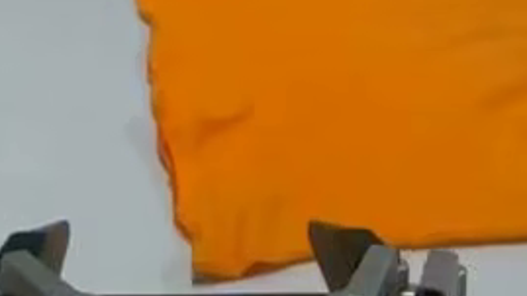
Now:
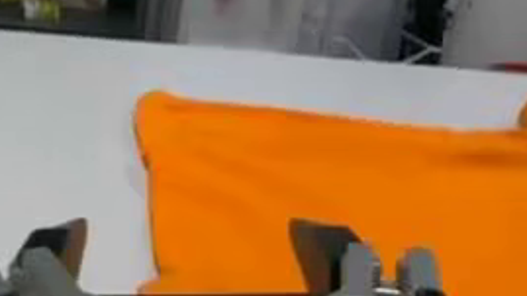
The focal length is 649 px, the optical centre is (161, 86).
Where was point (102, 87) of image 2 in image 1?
out of view
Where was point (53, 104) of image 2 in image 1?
out of view
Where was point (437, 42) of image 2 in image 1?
out of view
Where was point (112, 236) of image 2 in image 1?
[106, 27]
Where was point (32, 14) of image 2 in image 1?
out of view
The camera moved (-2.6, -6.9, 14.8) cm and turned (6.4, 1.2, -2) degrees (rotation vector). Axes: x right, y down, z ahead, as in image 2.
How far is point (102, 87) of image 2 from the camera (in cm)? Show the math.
Match in image 1: out of view, so can't triangulate
Depth by eye ≈ 49.5 cm
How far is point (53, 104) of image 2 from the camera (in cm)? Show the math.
Match in image 1: out of view, so can't triangulate
Depth by eye ≈ 46.1 cm
